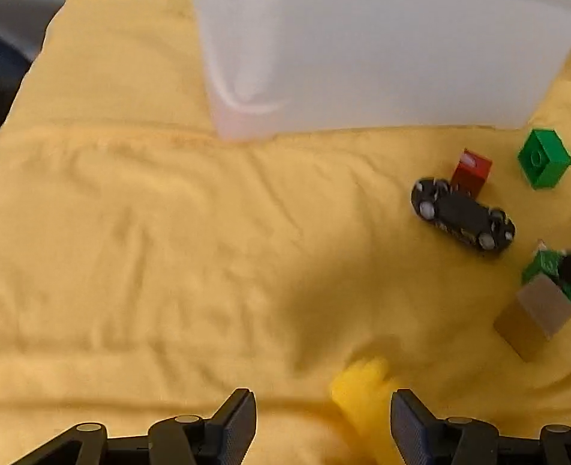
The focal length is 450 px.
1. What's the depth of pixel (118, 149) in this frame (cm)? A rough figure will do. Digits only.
28
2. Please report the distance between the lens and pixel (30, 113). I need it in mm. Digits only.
310
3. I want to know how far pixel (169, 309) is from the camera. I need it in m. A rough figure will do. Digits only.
0.22
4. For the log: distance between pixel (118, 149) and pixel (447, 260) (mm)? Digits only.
219
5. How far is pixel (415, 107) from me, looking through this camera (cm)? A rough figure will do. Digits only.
28
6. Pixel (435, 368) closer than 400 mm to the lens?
yes
